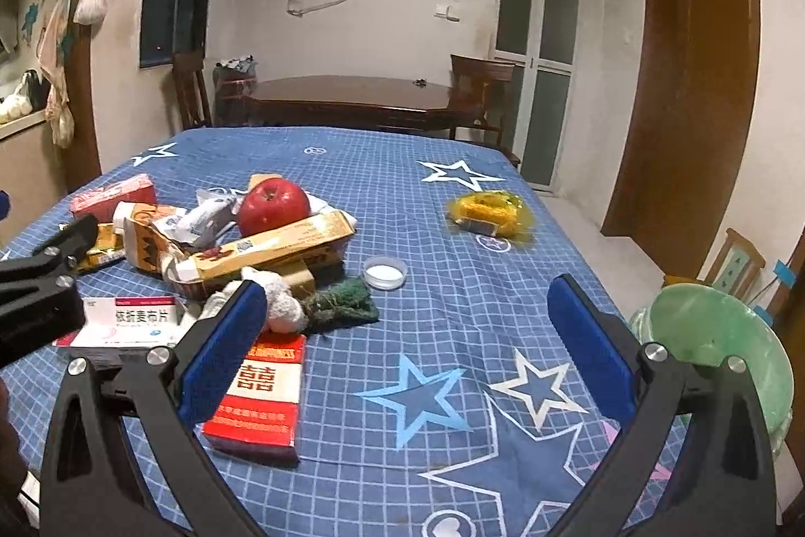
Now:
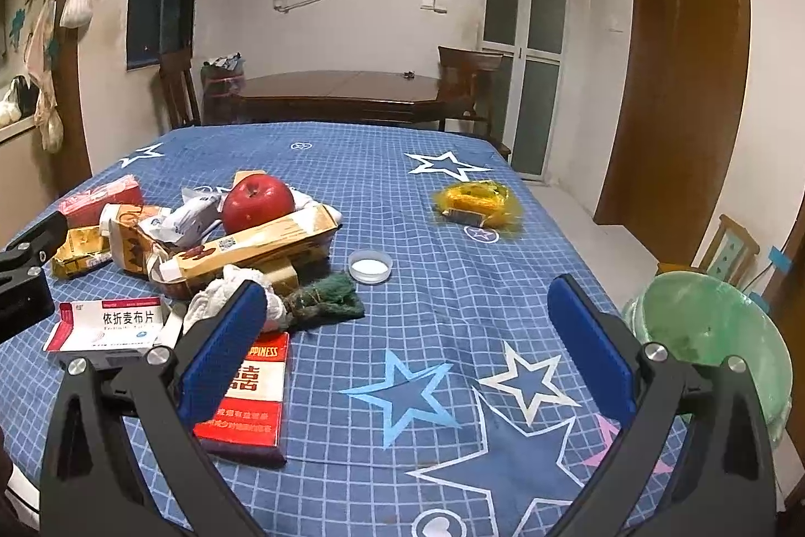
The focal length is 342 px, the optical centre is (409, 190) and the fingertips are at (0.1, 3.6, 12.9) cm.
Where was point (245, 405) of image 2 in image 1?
[262, 406]
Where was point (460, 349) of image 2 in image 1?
[472, 355]
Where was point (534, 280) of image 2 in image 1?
[544, 290]
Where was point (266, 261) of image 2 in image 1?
[283, 264]
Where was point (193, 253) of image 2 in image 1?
[211, 254]
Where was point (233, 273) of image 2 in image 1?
[251, 275]
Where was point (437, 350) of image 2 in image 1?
[451, 355]
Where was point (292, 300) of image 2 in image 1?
[309, 304]
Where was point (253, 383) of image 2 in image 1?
[269, 384]
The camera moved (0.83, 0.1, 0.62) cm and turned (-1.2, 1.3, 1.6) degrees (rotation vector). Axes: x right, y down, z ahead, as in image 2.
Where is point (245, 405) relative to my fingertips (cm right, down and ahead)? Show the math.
In image 1: (262, 406)
Lens distortion: too large to triangulate
Depth ≈ 15.6 cm
Right of the camera ≈ -9.7 cm
Down from the camera ≈ 12.8 cm
Offset = (right, down, depth) - fingertips = (-9.7, 12.8, 15.6) - (0.1, 3.6, 12.9) = (-9.8, 9.2, 2.7) cm
Is that point where the fingertips would close? no
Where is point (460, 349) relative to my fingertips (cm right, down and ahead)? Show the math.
In image 1: (472, 355)
Lens distortion: too large to triangulate
Depth ≈ 24.0 cm
Right of the camera ≈ 4.0 cm
Down from the camera ≈ 12.2 cm
Offset = (right, down, depth) - fingertips = (4.0, 12.2, 24.0) - (0.1, 3.6, 12.9) = (3.9, 8.6, 11.1) cm
Is that point where the fingertips would close? no
